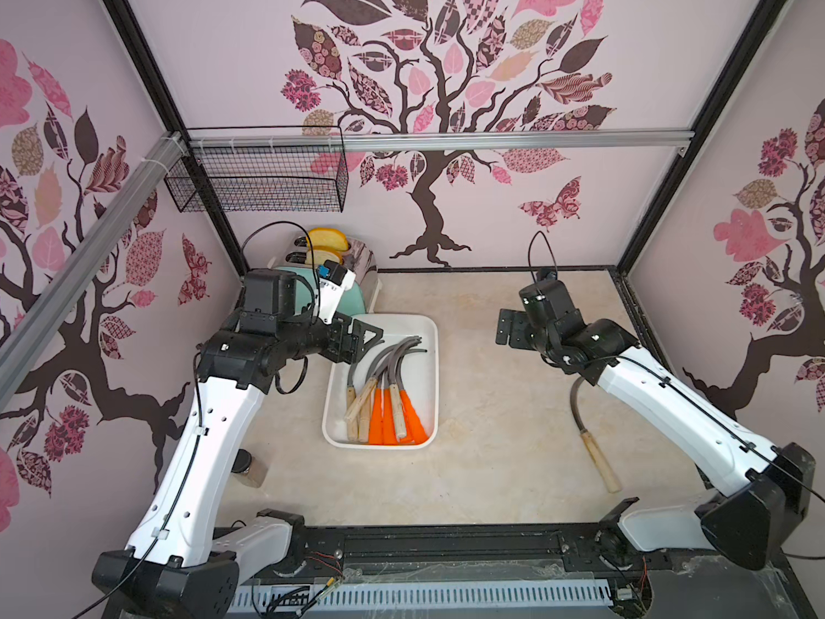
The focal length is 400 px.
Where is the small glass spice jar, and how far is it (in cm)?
(250, 470), 78.7 cm
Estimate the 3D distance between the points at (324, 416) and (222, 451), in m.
0.442
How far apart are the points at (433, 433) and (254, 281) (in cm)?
50.5
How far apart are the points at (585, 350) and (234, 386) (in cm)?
43.4
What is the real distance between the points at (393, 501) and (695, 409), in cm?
59.3
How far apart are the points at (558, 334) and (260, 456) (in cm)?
69.9
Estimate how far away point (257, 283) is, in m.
0.504
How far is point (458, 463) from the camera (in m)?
0.871
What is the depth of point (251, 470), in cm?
78.7
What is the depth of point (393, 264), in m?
1.269
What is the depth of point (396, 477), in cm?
86.0
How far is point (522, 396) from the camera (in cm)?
97.3
